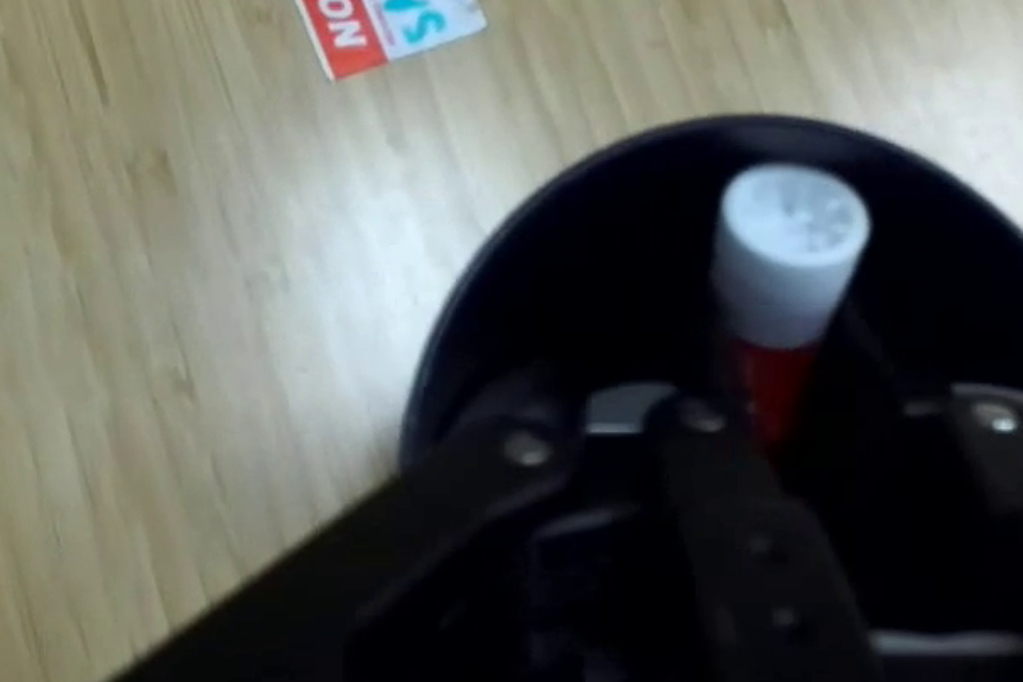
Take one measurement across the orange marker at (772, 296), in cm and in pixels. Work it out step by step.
True span ≈ 1.6 cm
Edge pixels: (710, 272), (831, 320)
Apparent span = sqrt((831 - 710)^2 + (320 - 272)^2) = 130 px
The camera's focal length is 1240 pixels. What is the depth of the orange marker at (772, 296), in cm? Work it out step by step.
Depth = focal length * true span / apparent span = 1240 * 1.6 / 130 = 15.3 cm
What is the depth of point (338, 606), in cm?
9.7
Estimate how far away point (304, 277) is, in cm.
25.5
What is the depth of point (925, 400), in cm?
13.3
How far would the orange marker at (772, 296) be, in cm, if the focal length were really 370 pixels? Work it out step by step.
Depth = focal length * true span / apparent span = 370 * 1.6 / 130 = 4.6 cm
